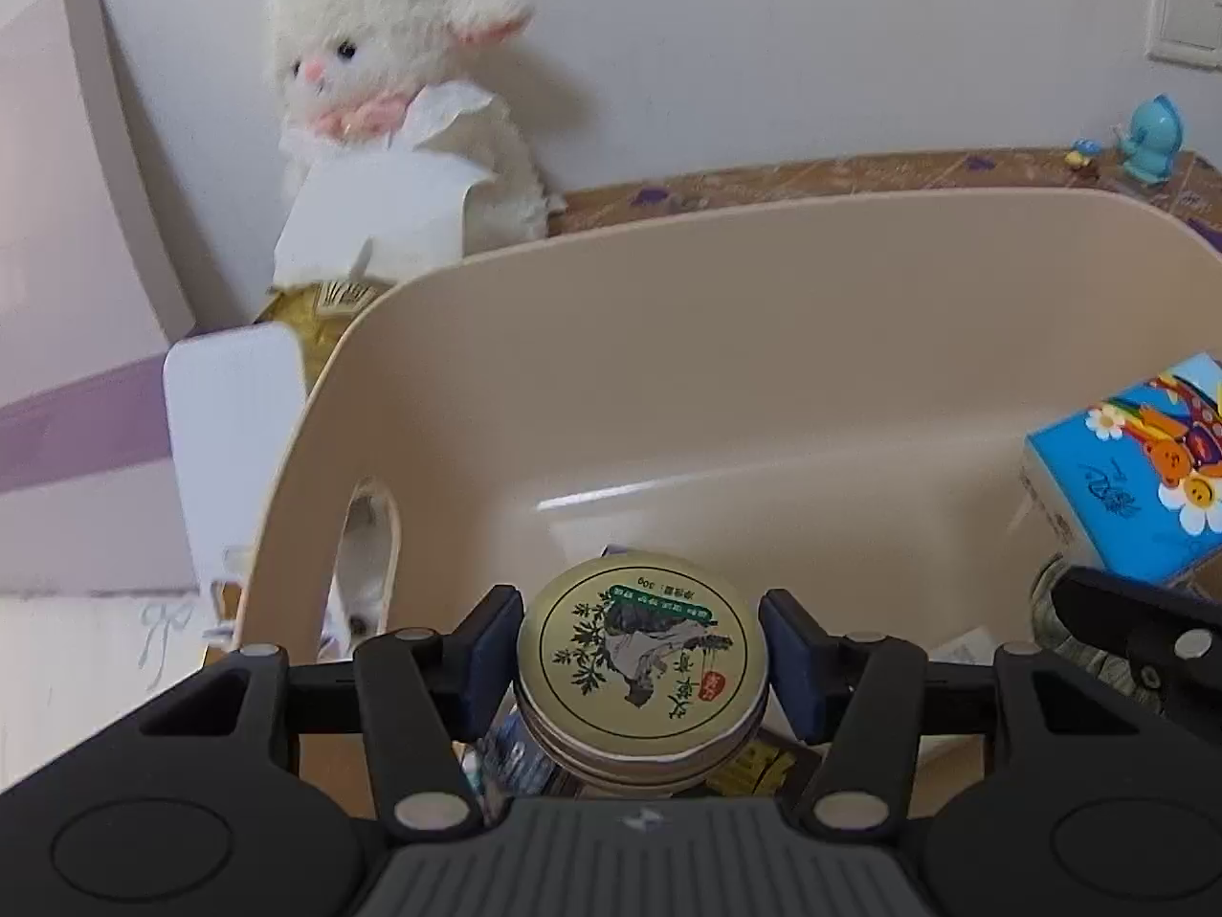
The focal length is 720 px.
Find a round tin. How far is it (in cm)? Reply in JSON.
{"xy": [644, 660], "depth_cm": 13.3}
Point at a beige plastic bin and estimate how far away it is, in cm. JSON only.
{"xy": [804, 397], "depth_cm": 27.8}
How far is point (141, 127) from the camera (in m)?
0.418
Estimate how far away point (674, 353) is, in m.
0.259
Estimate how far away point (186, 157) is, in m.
0.446
